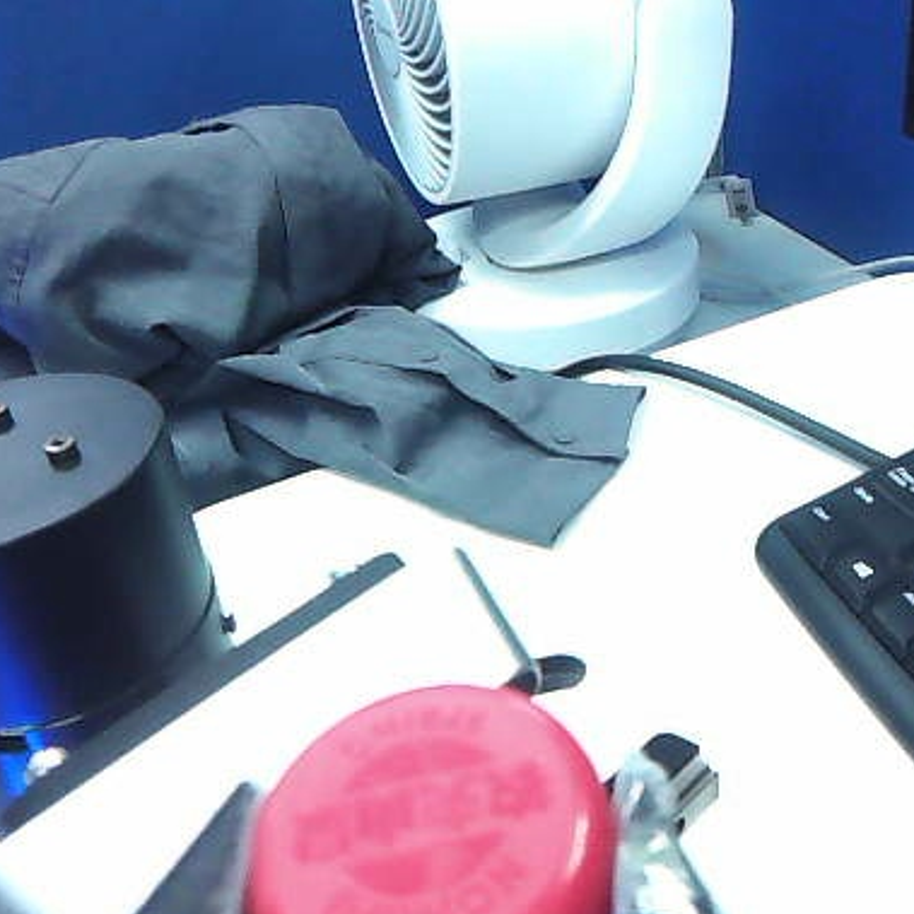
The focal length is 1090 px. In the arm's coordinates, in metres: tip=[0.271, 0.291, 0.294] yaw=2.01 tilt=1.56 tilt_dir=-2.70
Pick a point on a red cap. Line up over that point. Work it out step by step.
Red cap: at (432, 828)
Where the gripper would land: (439, 806)
Gap right in the image ≈ 0.002 m
Gap up in the image ≈ -0.008 m
Image right, in the arm's axes = (cos(yaw), sin(yaw)) = (cos(2.01), sin(2.01)) = (-0.425, 0.905)
Image up, in the arm's axes = (-sin(yaw), cos(yaw)) = (-0.905, -0.425)
Move = gap right · image right + gap up · image up = 0.002 · (-0.425, 0.905) + (-0.008) · (-0.905, -0.425) = (0.006, 0.005) m
Goal = tip + move = (0.271, 0.291) + (0.006, 0.005) = (0.277, 0.296) m
Length of the move = √(0.006² + 0.005²) = 0.008 m
Lined up to begin with (within 0.02 m)? 0.008 < 0.02, so yes
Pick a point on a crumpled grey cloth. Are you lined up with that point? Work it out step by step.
Crumpled grey cloth: at (213, 288)
Where the gripper would land: (439, 806)
Gap right in the image ≈ -0.163 m
Gap up in the image ≈ 0.385 m
Image right, in the arm's axes = (cos(yaw), sin(yaw)) = (cos(2.01), sin(2.01)) = (-0.425, 0.905)
Image up, in the arm's axes = (-sin(yaw), cos(yaw)) = (-0.905, -0.425)
Move = gap right · image right + gap up · image up = -0.163 · (-0.425, 0.905) + 0.385 · (-0.905, -0.425) = (-0.279, -0.311) m
Goal = tip + move = (0.271, 0.291) + (-0.279, -0.311) = (-0.008, -0.020) m
Length of the move = √((-0.279)² + (-0.311)²) = 0.418 m
Lined up (within 0.02 m)? 0.418 ≥ 0.02, so no
